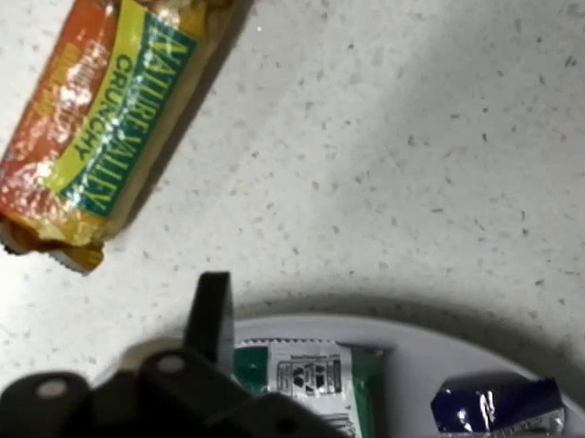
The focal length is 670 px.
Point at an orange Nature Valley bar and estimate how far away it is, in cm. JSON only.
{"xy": [107, 97], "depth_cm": 20.2}
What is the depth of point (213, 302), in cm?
13.9
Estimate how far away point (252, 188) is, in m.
0.236
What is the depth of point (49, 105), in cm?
20.9
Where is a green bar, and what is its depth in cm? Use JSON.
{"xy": [321, 372], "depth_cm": 24.7}
